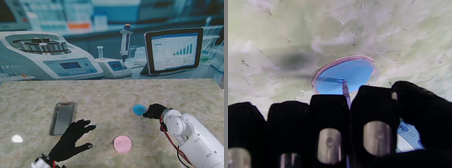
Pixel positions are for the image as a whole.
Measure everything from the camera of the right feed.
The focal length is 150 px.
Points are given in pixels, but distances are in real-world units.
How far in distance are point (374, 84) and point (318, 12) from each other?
169 mm

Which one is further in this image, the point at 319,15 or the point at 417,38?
the point at 417,38

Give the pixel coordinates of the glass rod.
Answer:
(345,89)

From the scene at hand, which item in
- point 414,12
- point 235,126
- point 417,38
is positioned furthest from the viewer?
point 417,38

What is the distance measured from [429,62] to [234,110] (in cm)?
26.8

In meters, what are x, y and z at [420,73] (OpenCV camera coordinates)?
(0.141, -0.019, 0.278)

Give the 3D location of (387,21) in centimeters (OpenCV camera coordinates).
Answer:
(4.4, -5.8, 13.9)

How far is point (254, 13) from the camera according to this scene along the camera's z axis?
0.090m

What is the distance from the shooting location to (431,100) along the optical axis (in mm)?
97

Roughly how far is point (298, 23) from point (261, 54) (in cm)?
4.4

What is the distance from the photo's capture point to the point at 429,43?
0.651 feet

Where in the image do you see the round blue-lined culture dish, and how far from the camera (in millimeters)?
(345, 74), 187 millimeters

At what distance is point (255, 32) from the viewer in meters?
0.101

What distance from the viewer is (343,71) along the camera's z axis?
181 millimetres

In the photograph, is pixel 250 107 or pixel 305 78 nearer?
pixel 250 107

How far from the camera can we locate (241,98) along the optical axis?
0.162m

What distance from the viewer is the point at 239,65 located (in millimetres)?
120

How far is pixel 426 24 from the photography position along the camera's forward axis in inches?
6.46

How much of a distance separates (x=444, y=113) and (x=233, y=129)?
11.4 cm
